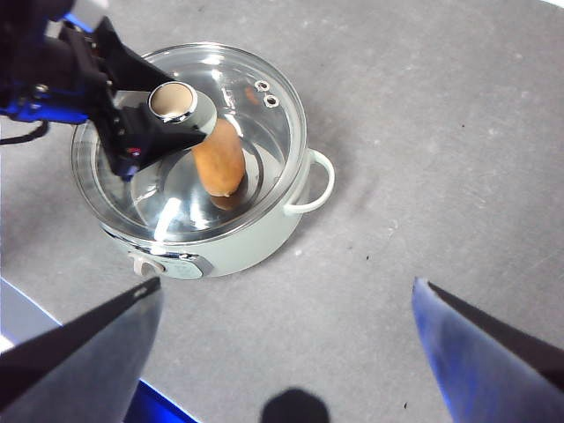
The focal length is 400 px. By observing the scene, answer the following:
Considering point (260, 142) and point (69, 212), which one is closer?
point (260, 142)

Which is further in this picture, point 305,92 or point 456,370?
point 305,92

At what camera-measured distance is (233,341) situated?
46.0 centimetres

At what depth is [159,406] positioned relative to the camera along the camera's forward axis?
17.14 inches

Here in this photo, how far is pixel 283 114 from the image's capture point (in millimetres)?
421

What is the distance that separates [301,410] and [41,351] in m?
0.401

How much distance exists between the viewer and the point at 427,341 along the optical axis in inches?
4.71

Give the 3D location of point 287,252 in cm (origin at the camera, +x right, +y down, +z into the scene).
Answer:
(-0.2, 5.3, 50.0)

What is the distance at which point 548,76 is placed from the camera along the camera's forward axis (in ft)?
1.928

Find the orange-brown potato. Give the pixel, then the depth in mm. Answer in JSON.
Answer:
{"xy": [220, 162], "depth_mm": 429}

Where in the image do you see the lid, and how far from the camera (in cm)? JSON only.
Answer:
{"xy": [256, 132], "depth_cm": 48.1}

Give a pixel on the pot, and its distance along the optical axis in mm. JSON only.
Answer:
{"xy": [256, 247], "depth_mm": 421}

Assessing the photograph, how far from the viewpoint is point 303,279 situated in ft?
1.593

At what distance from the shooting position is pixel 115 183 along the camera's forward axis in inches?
17.13

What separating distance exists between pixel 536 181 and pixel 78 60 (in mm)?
536

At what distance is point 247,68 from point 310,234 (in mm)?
213

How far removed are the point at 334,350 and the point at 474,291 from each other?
0.180 m

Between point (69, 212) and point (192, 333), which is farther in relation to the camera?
point (69, 212)

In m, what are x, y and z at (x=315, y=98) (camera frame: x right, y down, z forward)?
(0.040, -0.167, 0.590)

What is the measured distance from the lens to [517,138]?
0.549 meters
